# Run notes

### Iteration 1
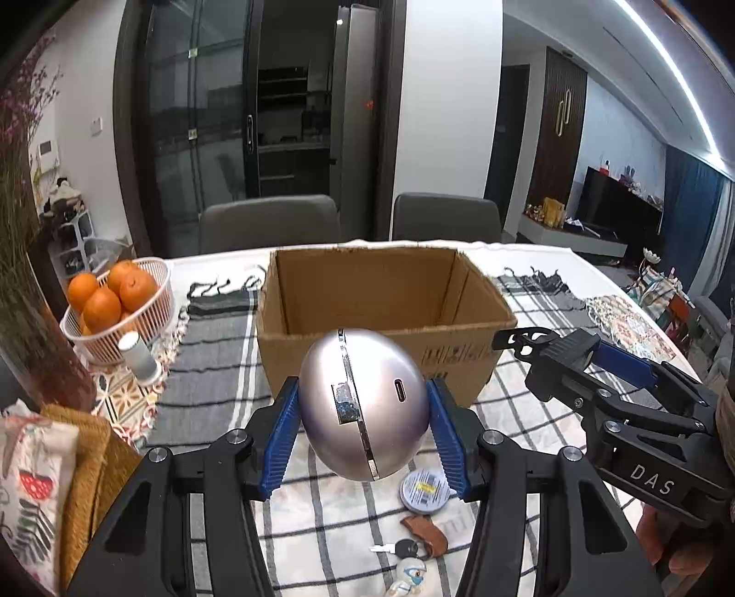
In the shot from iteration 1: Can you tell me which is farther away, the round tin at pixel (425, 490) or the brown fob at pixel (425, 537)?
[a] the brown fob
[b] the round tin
b

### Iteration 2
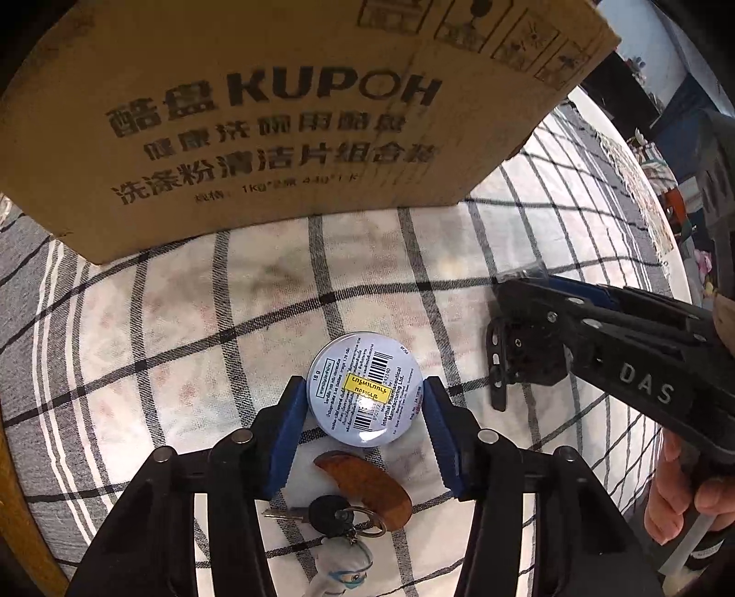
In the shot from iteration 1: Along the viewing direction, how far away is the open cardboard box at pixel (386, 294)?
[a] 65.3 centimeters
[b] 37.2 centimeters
b

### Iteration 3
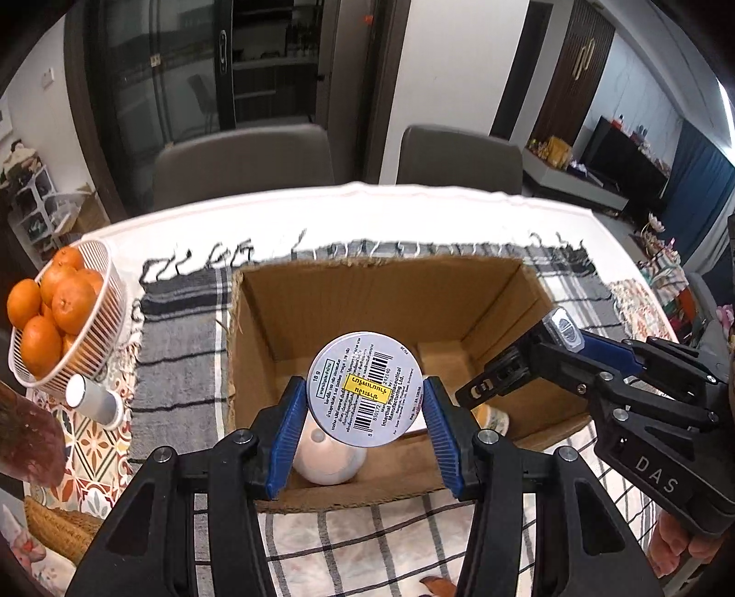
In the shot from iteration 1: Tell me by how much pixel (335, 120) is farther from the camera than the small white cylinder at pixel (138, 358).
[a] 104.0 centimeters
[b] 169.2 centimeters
a
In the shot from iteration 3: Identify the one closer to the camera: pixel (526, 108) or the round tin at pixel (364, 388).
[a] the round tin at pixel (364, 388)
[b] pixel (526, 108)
a
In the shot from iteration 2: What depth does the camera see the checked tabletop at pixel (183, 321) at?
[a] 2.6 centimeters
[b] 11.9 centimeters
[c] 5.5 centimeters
b
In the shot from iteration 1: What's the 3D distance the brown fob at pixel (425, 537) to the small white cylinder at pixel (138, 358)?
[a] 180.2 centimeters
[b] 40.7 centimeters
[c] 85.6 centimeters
b
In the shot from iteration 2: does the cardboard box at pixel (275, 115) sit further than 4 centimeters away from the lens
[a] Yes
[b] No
a
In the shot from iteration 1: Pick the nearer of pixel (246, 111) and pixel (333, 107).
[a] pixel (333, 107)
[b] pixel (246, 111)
b
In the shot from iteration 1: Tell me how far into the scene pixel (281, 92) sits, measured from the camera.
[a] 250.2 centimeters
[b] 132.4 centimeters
a
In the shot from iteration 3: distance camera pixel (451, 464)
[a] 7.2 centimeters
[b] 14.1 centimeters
a
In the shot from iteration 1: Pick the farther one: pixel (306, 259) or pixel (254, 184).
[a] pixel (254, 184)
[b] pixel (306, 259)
a
